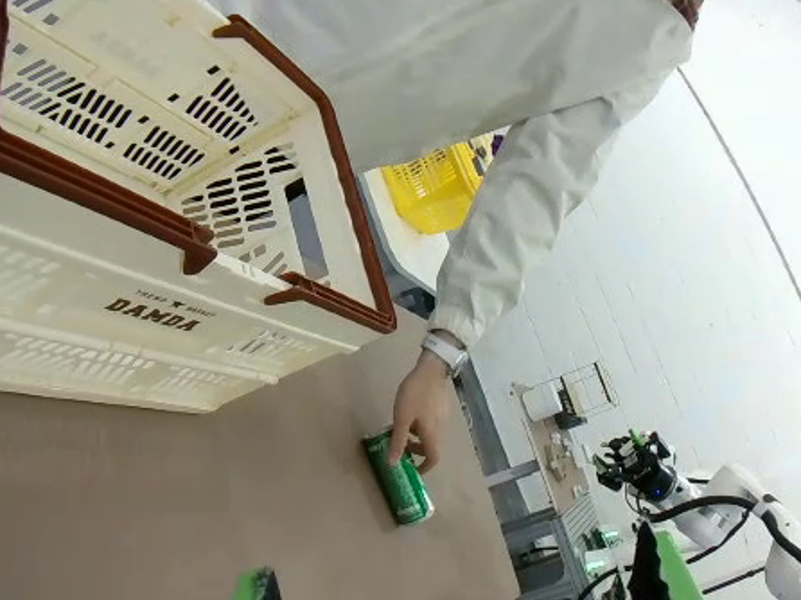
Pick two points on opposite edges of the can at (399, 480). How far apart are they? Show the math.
True size ≈ 12.9 cm
Opposite edges: (379, 434), (418, 523)
Size in the image = √((418 − 379)² + (523 − 434)²) = 97 px
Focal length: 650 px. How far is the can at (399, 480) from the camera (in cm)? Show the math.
Distance = focal length × true size ÷ size in the image = 650 × 12.9 ÷ 97 = 86.4 cm
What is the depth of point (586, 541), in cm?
276.8
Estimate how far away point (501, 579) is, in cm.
117.0
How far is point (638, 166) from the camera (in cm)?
430.2
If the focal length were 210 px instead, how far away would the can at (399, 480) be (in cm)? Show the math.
Distance = focal length × true size ÷ size in the image = 210 × 12.9 ÷ 97 = 27.9 cm
